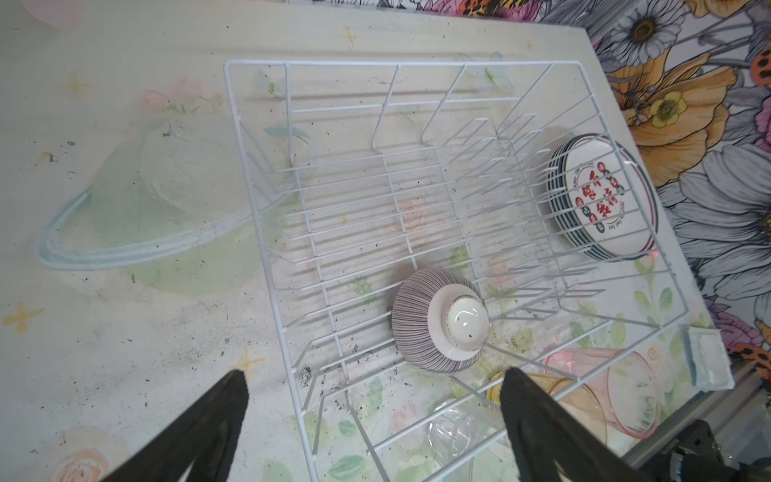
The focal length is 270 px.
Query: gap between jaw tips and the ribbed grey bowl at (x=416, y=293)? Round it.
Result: 0.19 meters
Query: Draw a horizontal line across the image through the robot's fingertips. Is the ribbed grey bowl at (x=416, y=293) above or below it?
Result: above
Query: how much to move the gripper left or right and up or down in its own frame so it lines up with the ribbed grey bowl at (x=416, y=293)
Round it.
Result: 0.04 meters to the right; 0.09 meters down
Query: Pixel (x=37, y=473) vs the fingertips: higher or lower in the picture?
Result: lower
